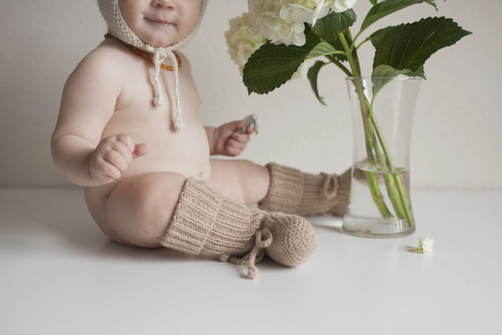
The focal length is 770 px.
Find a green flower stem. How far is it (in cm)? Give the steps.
Position in the image: (375, 145)
Edge pixels: (342, 34), (399, 216)
Apparent span = √((399 − 342)² + (216 − 34)²) = 191 px
Real span ≈ 23.6 cm
Distance from the camera = focal length × real span ÷ apparent span = 770 × 23.6 ÷ 191 = 95.1 cm
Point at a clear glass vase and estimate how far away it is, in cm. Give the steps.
Position in the image: (381, 156)
Edge pixels: (378, 236), (384, 78)
Apparent span = √((384 − 378)² + (236 − 78)²) = 158 px
Real span ≈ 19.7 cm
Distance from the camera = focal length × real span ÷ apparent span = 770 × 19.7 ÷ 158 = 96.0 cm
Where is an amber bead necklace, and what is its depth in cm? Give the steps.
Position in the image: (146, 55)
Edge pixels: (104, 36), (180, 68)
Apparent span = √((180 − 104)² + (68 − 36)²) = 82 px
Real span ≈ 10.0 cm
Distance from the camera = focal length × real span ÷ apparent span = 770 × 10.0 ÷ 82 = 93.9 cm
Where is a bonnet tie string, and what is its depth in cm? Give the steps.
Position in the image: (158, 92)
Edge pixels: (160, 47), (177, 129)
Apparent span = √((177 − 160)² + (129 − 47)²) = 84 px
Real span ≈ 10.2 cm
Distance from the camera = focal length × real span ÷ apparent span = 770 × 10.2 ÷ 84 = 93.5 cm
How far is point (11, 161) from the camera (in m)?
1.222
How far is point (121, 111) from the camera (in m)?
0.928
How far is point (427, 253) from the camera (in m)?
0.915
